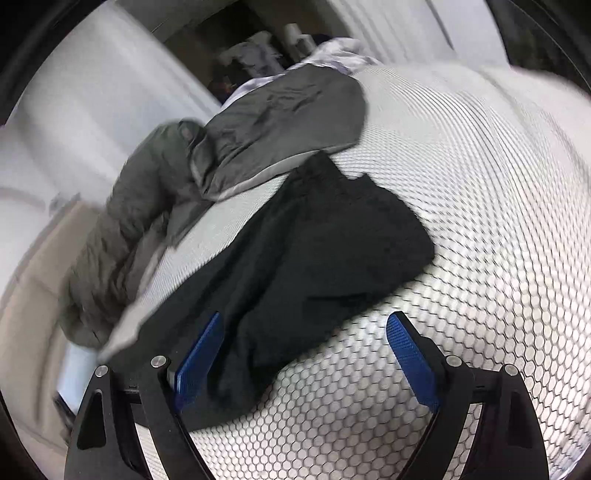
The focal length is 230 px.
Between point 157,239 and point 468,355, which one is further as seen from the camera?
point 157,239

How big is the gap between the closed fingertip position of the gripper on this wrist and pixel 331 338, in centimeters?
12.4

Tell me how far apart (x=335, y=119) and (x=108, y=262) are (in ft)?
2.818

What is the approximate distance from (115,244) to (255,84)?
102.2 centimetres

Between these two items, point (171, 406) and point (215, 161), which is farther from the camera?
point (215, 161)

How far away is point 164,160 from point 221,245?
40.1 cm

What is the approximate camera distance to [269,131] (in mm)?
609

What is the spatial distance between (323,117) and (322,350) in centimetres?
51.1

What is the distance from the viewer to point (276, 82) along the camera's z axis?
0.759 m

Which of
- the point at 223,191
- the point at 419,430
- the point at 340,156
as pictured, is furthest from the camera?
the point at 223,191

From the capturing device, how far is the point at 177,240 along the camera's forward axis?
2.066 feet

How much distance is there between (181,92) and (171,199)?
1.186 m

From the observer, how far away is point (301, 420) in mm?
189

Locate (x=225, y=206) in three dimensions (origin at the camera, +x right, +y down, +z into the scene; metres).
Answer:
(-0.210, -0.127, 0.575)

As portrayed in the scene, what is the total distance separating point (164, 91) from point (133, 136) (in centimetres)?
49.7

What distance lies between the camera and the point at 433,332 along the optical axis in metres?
0.177

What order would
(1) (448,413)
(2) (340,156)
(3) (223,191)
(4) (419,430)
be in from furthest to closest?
1. (3) (223,191)
2. (2) (340,156)
3. (4) (419,430)
4. (1) (448,413)

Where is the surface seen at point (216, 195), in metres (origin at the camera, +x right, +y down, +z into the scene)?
(-0.249, -0.169, 0.602)

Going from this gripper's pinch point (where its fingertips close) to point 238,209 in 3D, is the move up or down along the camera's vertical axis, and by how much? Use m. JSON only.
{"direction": "up", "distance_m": 0.144}

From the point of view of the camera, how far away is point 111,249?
607 millimetres

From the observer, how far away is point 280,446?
17.8 cm

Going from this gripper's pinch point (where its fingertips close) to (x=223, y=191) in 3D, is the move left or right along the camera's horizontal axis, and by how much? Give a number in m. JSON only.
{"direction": "left", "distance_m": 0.222}

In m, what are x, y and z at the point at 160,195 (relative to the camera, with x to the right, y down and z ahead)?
(-0.492, -0.204, 0.658)

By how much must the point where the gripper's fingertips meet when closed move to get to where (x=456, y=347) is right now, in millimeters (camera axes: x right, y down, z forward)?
(132, 45, 27)

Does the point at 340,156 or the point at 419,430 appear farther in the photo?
the point at 340,156

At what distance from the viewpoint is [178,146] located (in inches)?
22.79

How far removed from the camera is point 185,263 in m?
0.524
